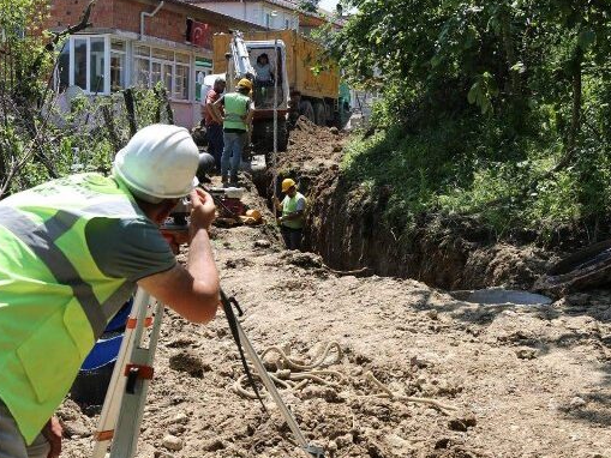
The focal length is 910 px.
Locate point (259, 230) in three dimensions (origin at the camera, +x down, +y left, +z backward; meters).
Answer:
(0.03, 0.70, -13.80)

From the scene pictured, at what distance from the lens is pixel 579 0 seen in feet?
26.2

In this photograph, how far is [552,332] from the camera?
6696 millimetres

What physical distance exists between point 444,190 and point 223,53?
11.8 meters

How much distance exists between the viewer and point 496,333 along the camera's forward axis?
6.75 meters

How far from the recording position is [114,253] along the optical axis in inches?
91.7

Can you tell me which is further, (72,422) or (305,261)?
(305,261)

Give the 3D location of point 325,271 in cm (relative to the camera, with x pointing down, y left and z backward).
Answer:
(47, -23, -1000)

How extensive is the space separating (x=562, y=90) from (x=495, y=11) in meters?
4.21

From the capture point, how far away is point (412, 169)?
14.2m

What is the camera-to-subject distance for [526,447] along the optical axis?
15.2 ft

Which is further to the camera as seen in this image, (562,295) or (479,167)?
(479,167)

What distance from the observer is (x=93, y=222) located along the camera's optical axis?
7.67 feet

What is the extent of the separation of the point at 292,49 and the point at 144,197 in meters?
20.4

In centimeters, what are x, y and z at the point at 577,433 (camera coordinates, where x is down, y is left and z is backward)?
(108, -143, -476)

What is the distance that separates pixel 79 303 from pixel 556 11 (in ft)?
21.5

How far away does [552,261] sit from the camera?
913 centimetres

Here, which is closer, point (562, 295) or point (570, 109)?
point (562, 295)

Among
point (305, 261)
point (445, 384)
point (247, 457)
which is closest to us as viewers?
point (247, 457)

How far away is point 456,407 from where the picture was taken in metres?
5.25

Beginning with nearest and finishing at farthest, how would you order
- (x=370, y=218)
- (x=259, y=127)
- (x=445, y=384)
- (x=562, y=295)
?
(x=445, y=384), (x=562, y=295), (x=370, y=218), (x=259, y=127)

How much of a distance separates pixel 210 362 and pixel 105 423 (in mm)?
2620

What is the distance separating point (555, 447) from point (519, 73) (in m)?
8.88
